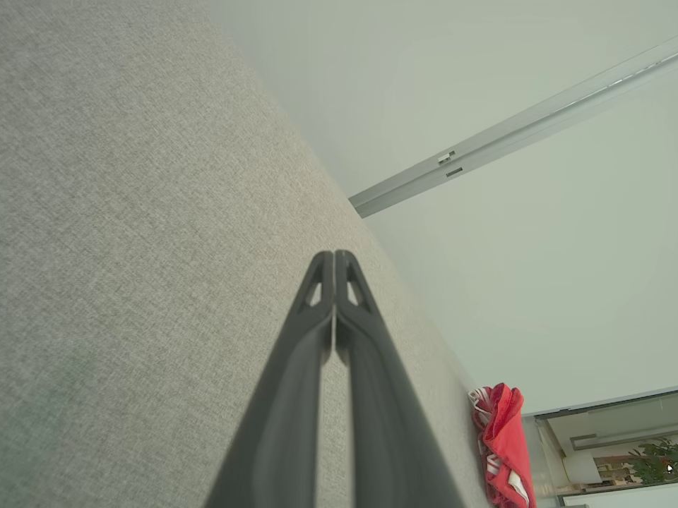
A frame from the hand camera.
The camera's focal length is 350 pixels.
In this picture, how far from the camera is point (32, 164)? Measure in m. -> 0.135 m.
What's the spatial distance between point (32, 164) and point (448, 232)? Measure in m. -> 0.730 m.
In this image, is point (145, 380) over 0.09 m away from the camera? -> Yes.
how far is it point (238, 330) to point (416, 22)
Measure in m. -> 0.556 m.
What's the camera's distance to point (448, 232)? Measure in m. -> 0.766 m.
